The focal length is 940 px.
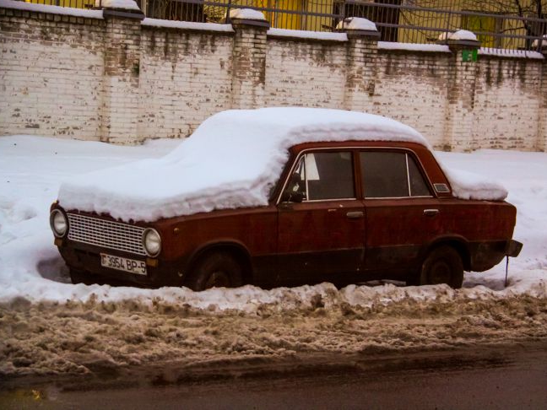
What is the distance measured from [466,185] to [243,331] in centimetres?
334

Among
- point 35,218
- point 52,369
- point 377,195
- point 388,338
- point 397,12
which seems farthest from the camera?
point 397,12

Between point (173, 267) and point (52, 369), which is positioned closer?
point (52, 369)

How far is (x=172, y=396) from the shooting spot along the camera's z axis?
560cm

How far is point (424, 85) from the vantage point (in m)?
21.3

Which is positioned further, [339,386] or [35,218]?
[35,218]

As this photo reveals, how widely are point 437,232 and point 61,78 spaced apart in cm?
1022

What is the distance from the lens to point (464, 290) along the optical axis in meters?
8.96

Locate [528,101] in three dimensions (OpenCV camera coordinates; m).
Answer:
(6.20, -2.52, 22.81)

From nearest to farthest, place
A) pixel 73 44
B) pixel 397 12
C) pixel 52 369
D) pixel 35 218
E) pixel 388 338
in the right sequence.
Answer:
pixel 52 369 < pixel 388 338 < pixel 35 218 < pixel 73 44 < pixel 397 12

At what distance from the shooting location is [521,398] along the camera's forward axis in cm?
599

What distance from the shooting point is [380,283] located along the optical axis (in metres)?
9.42

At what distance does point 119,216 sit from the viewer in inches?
302

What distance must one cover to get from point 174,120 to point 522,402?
13.6 metres

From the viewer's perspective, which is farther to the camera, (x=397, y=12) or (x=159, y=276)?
(x=397, y=12)

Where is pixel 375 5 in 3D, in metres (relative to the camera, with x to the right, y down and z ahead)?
(2.33, -4.57, 21.48)

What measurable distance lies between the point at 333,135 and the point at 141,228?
82.1 inches

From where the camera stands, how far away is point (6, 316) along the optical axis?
6874 mm

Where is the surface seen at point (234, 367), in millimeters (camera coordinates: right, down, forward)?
(-262, 1083, 6265)

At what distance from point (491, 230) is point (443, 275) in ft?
2.32

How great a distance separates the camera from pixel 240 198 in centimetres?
789

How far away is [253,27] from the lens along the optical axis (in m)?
18.9

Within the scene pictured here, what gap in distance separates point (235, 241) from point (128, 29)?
1069 centimetres
